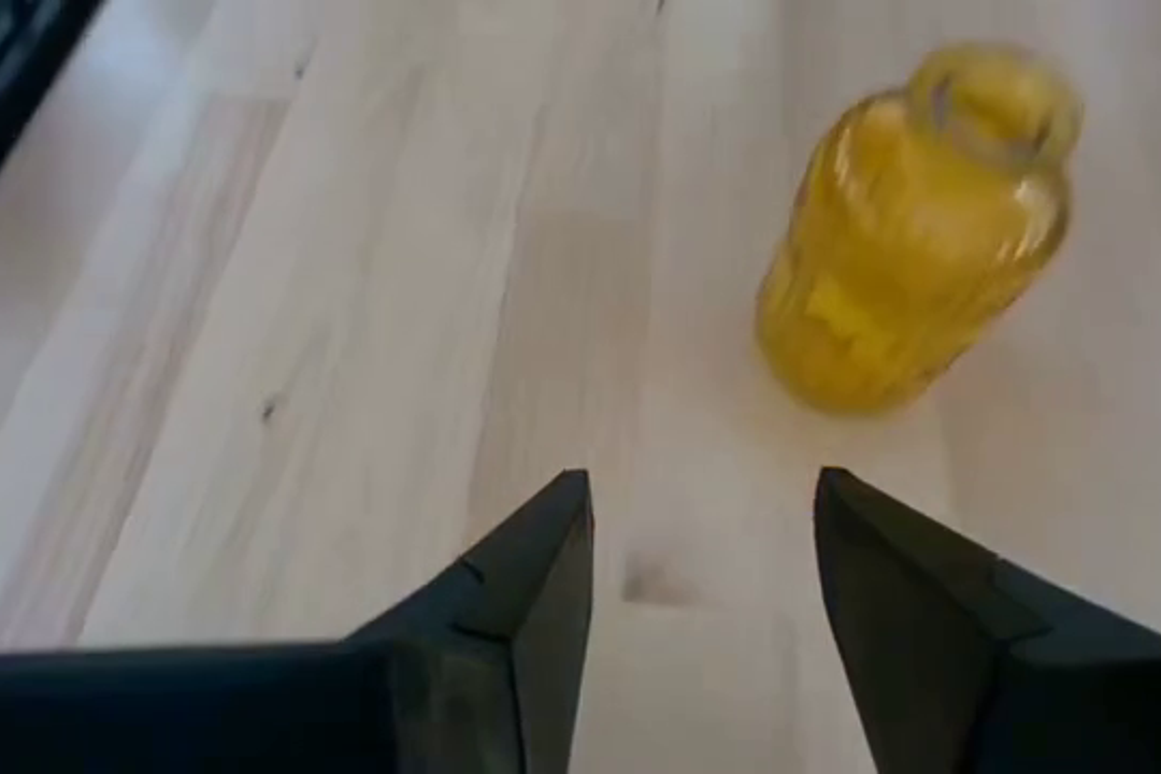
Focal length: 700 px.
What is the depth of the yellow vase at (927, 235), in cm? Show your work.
Actual size ≈ 5.9 cm
Edge pixels: (828, 135), (1001, 309)
Apparent size = sqrt((1001 - 828)^2 + (309 - 135)^2) = 245 px
Depth = focal length * actual size / apparent size = 700 * 5.9 / 245 = 16.9 cm
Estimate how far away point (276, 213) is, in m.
0.240
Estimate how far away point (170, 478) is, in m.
0.198
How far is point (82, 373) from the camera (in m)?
0.211
